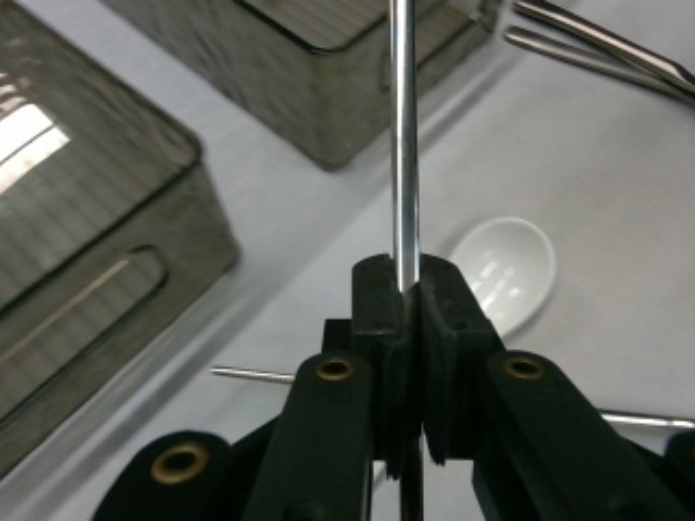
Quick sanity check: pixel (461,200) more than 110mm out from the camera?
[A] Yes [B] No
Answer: [A]
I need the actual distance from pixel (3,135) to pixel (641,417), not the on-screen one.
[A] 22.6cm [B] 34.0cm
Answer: [B]
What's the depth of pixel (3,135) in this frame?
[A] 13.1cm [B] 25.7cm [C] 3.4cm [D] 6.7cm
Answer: [B]
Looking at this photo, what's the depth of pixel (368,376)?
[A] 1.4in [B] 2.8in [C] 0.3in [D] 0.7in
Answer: [B]
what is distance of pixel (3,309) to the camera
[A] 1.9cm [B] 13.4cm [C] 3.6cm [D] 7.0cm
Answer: [B]
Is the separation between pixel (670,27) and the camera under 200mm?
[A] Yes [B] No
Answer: [B]
